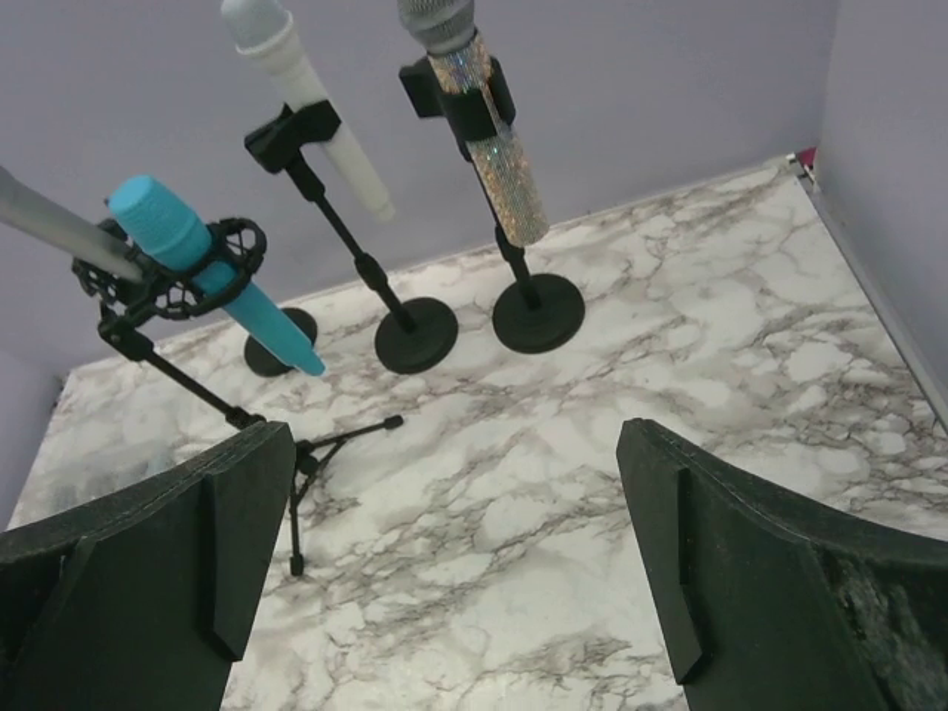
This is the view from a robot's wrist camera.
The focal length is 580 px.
<question>Were the photo reflected across its horizontal midline, where would the microphone located at [261, 25] end up, right or left?</question>
<answer>left</answer>
<question>Suppose the planner mirrors the frame horizontally. Which side, right or left, holds the tripod stand located at [175, 289]?</question>
<answer>right</answer>
